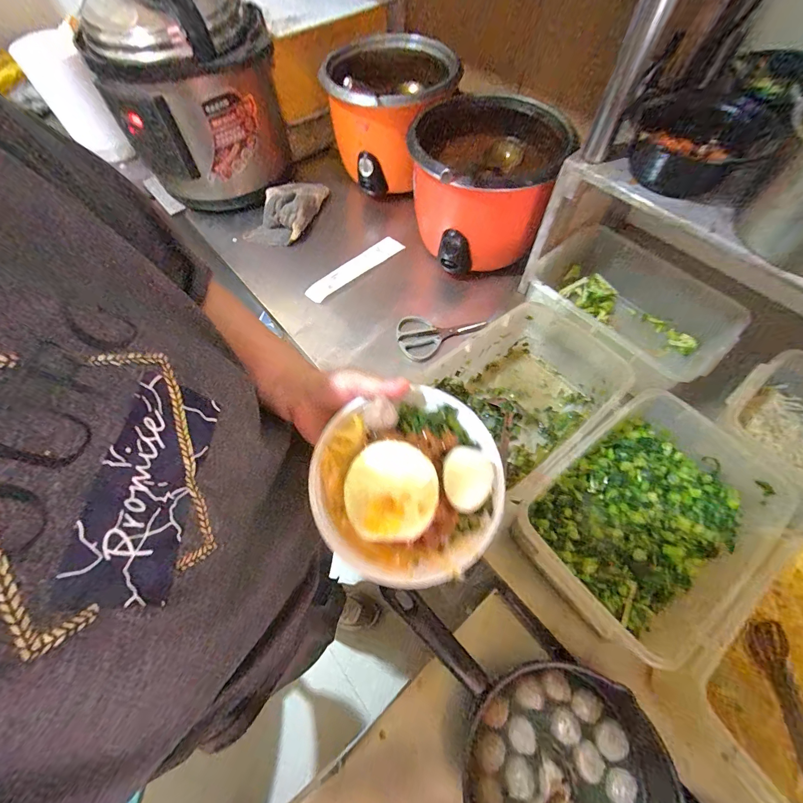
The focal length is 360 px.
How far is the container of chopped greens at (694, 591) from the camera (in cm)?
46.0
